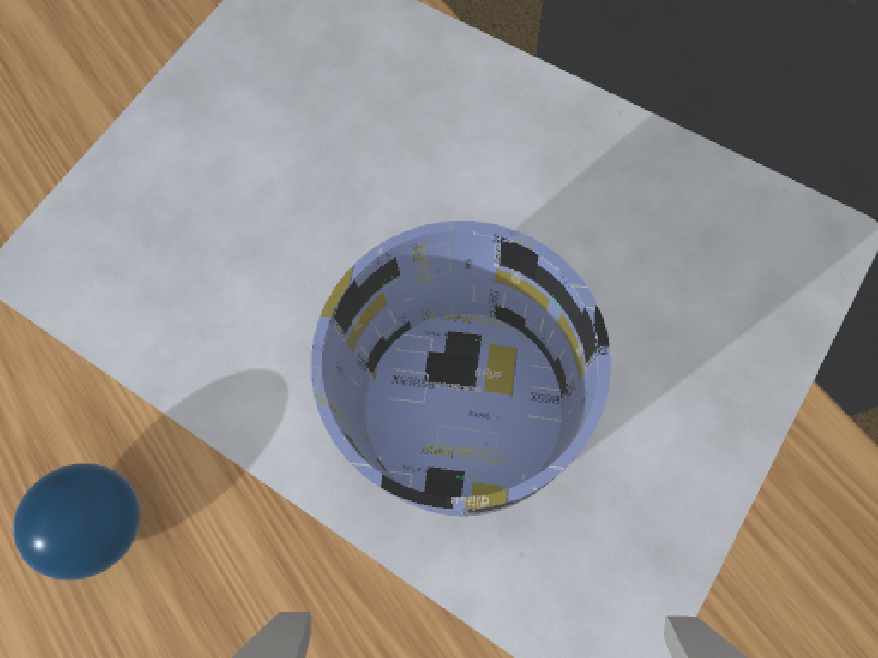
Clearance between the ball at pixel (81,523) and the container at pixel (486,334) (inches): 4.5 in
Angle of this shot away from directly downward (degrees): 19°
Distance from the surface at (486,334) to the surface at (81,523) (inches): 8.8 in
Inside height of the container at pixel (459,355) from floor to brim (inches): 3.9 in
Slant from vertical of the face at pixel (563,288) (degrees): 1°
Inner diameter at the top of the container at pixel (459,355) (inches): 4.5 in
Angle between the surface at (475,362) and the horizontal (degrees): 0°
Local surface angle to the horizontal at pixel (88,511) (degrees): 37°
